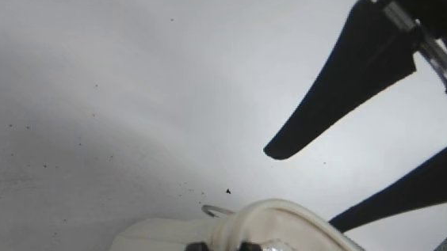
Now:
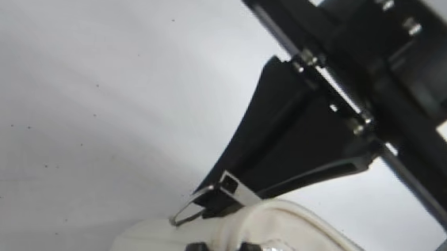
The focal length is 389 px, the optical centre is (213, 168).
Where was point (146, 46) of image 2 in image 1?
[144, 45]
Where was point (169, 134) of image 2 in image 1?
[168, 133]
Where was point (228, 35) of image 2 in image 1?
[227, 34]
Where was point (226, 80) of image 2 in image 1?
[225, 79]
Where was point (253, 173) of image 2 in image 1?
moved
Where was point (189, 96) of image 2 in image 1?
[187, 96]
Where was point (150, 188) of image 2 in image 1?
[149, 187]
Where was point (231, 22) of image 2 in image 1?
[229, 21]
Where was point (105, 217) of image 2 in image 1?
[103, 217]
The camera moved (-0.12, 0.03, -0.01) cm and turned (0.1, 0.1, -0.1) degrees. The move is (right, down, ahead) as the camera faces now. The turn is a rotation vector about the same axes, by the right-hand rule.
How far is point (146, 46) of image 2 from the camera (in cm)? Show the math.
Same point in image 1: (144, 45)
Lens distortion: small
Corrected for the turn = (144, 45) rotated by (-0.1, -0.1, 0.1) degrees = (144, 46)
Parallax in x = 144 − 146 = -2 px, too small to triangulate
Estimated depth ≈ 26.4 cm
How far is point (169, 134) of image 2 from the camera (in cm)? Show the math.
Same point in image 1: (168, 133)
Lens distortion: small
Corrected for the turn = (168, 133) rotated by (-0.1, -0.1, 0.1) degrees = (167, 134)
Parallax in x = 167 − 169 = -2 px, too small to triangulate
Estimated depth ≈ 26.2 cm
